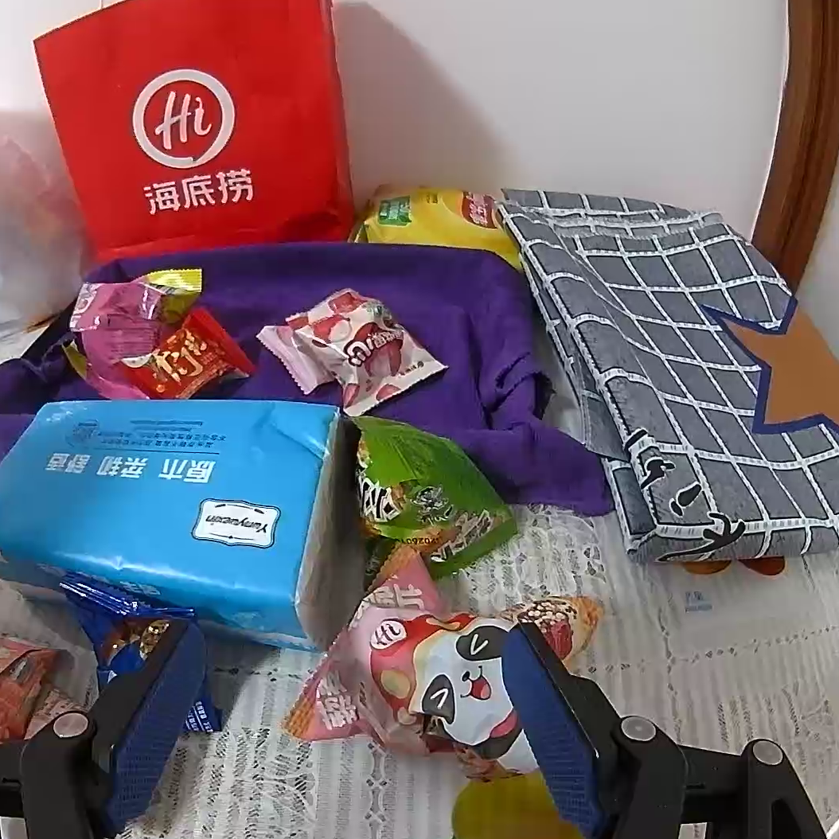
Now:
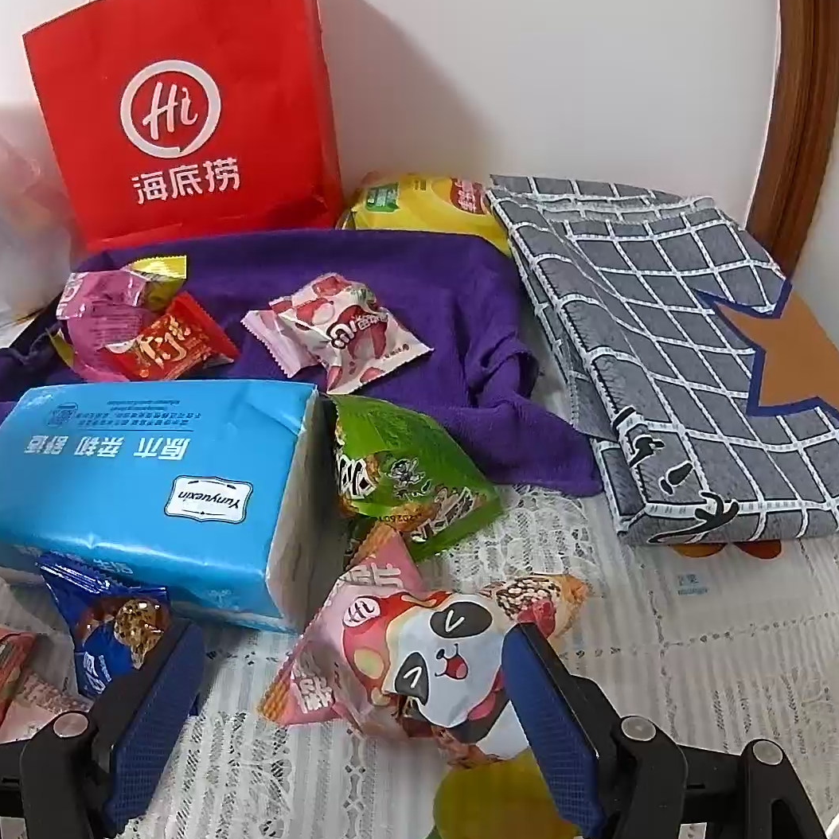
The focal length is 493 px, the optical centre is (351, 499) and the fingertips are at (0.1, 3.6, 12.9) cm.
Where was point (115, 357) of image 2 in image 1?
[131, 371]
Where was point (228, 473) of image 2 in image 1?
[255, 497]
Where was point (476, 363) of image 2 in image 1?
[491, 383]
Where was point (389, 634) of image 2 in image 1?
[416, 657]
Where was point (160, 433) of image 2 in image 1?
[185, 455]
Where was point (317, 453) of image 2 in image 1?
[339, 475]
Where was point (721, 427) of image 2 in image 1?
[728, 446]
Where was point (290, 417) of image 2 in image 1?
[315, 441]
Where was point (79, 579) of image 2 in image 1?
[105, 599]
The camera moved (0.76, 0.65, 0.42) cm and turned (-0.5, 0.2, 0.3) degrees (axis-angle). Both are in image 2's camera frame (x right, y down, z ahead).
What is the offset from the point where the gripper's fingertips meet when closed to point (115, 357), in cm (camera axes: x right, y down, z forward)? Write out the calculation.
Match in image 1: (131, 371)
Lens distortion: too large to triangulate
Estimated depth ≈ 24.7 cm
Right of the camera ≈ -13.4 cm
Down from the camera ≈ -8.1 cm
From the fingertips = (right, down, depth) − fingertips = (-13.4, -8.1, 24.7) − (0.1, 3.6, 12.9) = (-13.5, -11.7, 11.8) cm
If I closed now, would that point be between the fingertips? no
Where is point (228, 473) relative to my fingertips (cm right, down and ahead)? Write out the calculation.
Match in image 1: (255, 497)
Lens distortion: small
Corrected for the turn = (255, 497) rotated by (0.5, -0.2, -0.3) degrees = (253, 493)
Parallax in x = 253 − 228 = 25 px
Pixels from centre = 253 − 351 = -98 px
Depth = (focal length × move right − pixels from centre × move ahead) / parallax = (493 × 0.76 − (-98) × 0.42) / 25 = (374.68 − (-41.16)) / 25 = 415.84 / 25 = 16.6 cm
Right of the camera ≈ -4.3 cm
Down from the camera ≈ -0.9 cm
From the fingertips = (right, down, depth) − fingertips = (-4.3, -0.9, 16.6) − (0.1, 3.6, 12.9) = (-4.4, -4.5, 3.7) cm
If I closed now, would that point be between the fingertips? no
